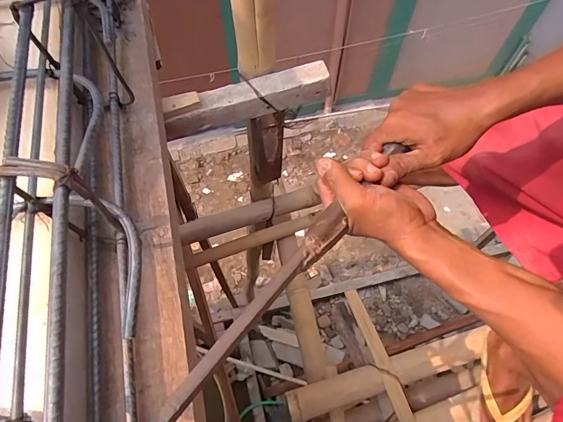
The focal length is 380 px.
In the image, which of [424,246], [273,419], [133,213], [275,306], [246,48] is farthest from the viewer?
[275,306]

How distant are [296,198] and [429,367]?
1.630 feet

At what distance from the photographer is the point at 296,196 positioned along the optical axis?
101.2 centimetres

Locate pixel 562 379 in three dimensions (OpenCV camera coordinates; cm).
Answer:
(19.3, 11.6, 26.2)

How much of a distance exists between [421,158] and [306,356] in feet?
2.307

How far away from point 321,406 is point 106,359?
50.5cm

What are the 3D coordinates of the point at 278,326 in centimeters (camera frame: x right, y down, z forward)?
(-2.4, 83.6, 274.1)

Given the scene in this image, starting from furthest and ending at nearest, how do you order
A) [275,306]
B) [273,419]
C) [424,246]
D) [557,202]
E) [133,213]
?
[275,306] > [273,419] > [557,202] > [133,213] > [424,246]

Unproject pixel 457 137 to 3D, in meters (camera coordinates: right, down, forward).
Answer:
(0.160, -0.067, 0.346)

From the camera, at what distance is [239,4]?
500 mm

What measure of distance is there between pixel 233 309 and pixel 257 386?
565 mm

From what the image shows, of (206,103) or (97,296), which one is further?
(206,103)

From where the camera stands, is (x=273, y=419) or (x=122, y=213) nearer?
(x=122, y=213)

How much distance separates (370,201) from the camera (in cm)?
31.2

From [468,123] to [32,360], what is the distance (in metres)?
0.419

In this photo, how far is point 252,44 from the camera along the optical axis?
56.2 centimetres

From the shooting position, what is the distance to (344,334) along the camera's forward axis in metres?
0.859

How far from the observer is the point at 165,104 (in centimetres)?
56.7

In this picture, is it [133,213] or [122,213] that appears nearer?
[122,213]

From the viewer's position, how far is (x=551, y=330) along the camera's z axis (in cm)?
26.9

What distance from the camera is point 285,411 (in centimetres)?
241.9

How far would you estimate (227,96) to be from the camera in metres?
0.596

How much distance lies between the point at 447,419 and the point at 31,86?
0.857 metres
